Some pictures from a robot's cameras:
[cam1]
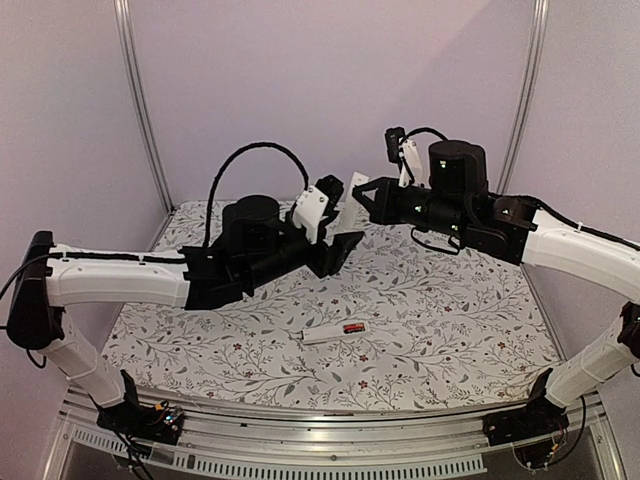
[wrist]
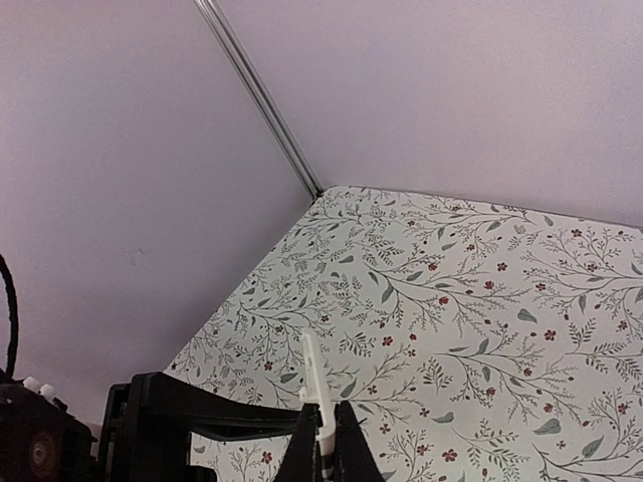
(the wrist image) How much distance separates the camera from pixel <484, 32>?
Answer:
About 38.3cm
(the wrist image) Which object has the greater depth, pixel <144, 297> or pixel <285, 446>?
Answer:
Pixel <144, 297>
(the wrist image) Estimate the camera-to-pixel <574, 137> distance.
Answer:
About 40.0cm
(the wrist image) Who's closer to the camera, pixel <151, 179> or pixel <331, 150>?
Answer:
Pixel <151, 179>
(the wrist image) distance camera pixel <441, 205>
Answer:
About 64.8cm
